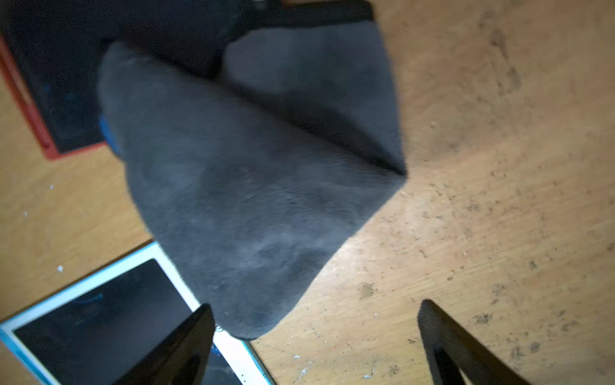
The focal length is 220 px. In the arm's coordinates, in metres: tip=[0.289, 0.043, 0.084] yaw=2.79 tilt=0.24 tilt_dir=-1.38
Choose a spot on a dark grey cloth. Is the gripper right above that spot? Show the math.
Dark grey cloth: pixel (312, 141)
Where the gripper would land: (319, 248)
Gap right in the image: about -0.005 m
Gap up in the image: about 0.067 m
Image right, in the arm's axes = (cos(yaw), sin(yaw)) = (cos(2.79), sin(2.79)) = (-0.939, 0.344)
Image up, in the arm's axes = (-sin(yaw), cos(yaw)) = (-0.344, -0.939)
Move = gap right * image right + gap up * image up = -0.005 * (-0.939, 0.344) + 0.067 * (-0.344, -0.939) = (-0.018, -0.065) m
New position = tip + move = (0.289, 0.043) + (-0.018, -0.065) = (0.271, -0.022) m
Length of the move = sqrt((-0.018)^2 + (-0.065)^2) = 0.067 m
Lined up (within 0.02 m)? 0.067 >= 0.02, so no
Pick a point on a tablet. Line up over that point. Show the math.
Tablet: pixel (80, 338)
Where the gripper would land: (319, 248)
Gap right in the image: about -0.256 m
Gap up in the image: about -0.130 m
Image right, in the arm's axes = (cos(yaw), sin(yaw)) = (cos(2.79), sin(2.79)) = (-0.939, 0.344)
Image up, in the arm's axes = (-sin(yaw), cos(yaw)) = (-0.344, -0.939)
Move = gap right * image right + gap up * image up = -0.256 * (-0.939, 0.344) + (-0.130) * (-0.344, -0.939) = (0.285, 0.034) m
New position = tip + move = (0.289, 0.043) + (0.285, 0.034) = (0.574, 0.077) m
Length of the move = sqrt(0.285^2 + 0.034^2) = 0.287 m
Lined up to begin with (within 0.02 m)? 0.287 >= 0.02, so no
